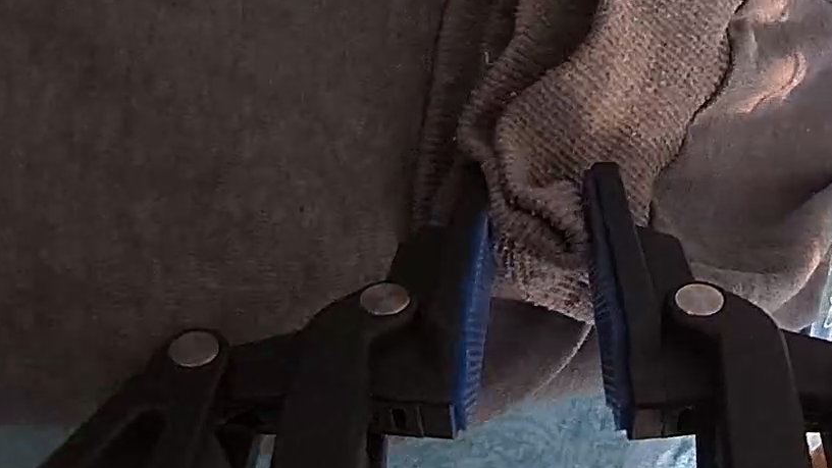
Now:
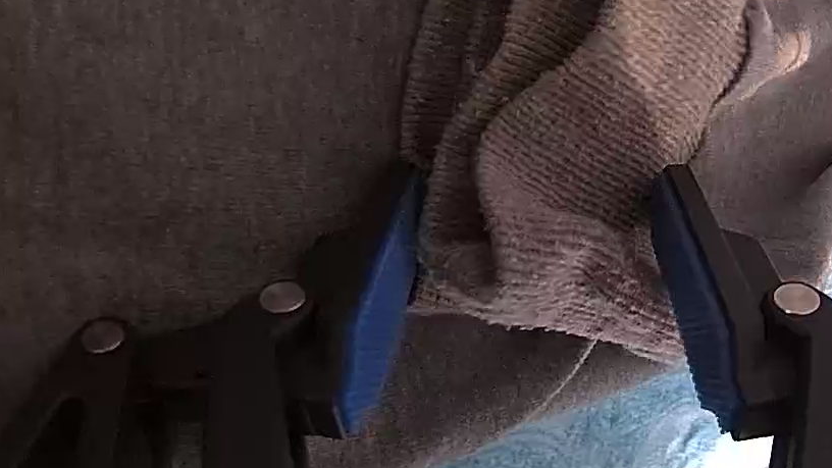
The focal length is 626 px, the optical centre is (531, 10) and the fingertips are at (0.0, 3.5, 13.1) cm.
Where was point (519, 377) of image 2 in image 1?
[524, 357]
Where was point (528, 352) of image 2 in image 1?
[534, 333]
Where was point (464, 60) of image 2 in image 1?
[480, 57]
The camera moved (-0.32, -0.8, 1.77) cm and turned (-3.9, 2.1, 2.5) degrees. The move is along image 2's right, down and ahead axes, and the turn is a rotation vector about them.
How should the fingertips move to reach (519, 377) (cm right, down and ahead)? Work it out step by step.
In image 1: (524, 357)
Lens distortion: too large to triangulate
Estimated depth ≈ 12.7 cm
Right of the camera ≈ -0.3 cm
Down from the camera ≈ 8.5 cm
From the fingertips = (right, down, depth) − fingertips = (-0.3, 8.5, 12.7) − (0.0, 3.5, 13.1) = (-0.3, 5.0, -0.4) cm
Is that point where the fingertips would close? no
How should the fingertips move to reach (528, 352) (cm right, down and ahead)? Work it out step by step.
In image 1: (534, 333)
Lens distortion: large, but it has little effect on this depth
Without the rotation = (534, 333) rotated by (3.9, -2.1, -2.5) degrees = (524, 281)
Shift in y = 281 − 352 = -71 px
Pixels from centre = 281 − 10 = 271 px
Depth = (focal length × move down − pixels from centre × move ahead) / shift = (626 × (-0.8) − 271 × 1.77) / (-71) = (-500.8 − 479.67) / (-71) = -980.47 / (-71) = 13.8 cm
Right of the camera ≈ -0.1 cm
Down from the camera ≈ 8.4 cm
From the fingertips = (right, down, depth) − fingertips = (-0.1, 8.4, 13.8) − (0.0, 3.5, 13.1) = (-0.1, 4.9, 0.7) cm
Is that point where the fingertips would close? no
